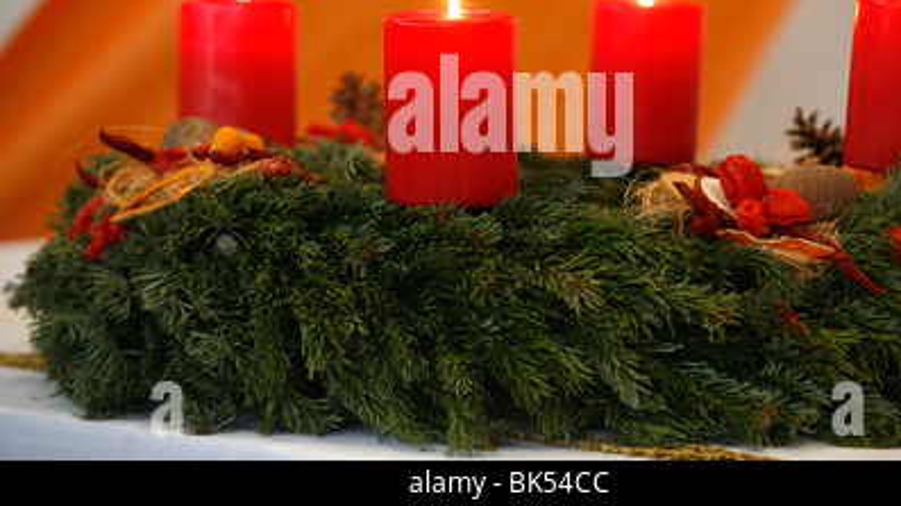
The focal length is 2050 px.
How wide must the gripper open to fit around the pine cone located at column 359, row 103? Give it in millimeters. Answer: About 40 mm.
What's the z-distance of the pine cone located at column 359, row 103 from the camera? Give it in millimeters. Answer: About 1433 mm.
